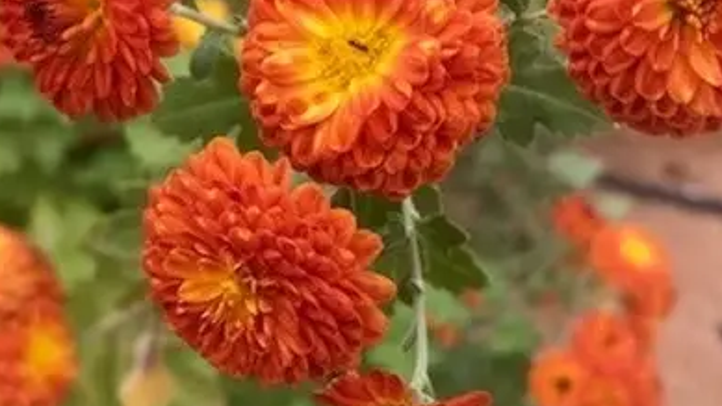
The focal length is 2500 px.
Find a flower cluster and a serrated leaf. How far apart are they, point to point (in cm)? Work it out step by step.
Flower cluster: pixel (409, 91), depth ≈ 42.8 cm
Serrated leaf: pixel (546, 106), depth ≈ 48.2 cm
Offset across the image ≈ 2.7 cm
Depth offset = 48.2 - 42.8 = 5.4 cm
Distance = sqrt(offset across the image^2 + depth offset^2) = sqrt(2.7^2 + 5.4^2) = 6.0 cm
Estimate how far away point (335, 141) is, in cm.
43.1
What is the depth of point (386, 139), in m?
0.43
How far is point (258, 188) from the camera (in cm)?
44.0
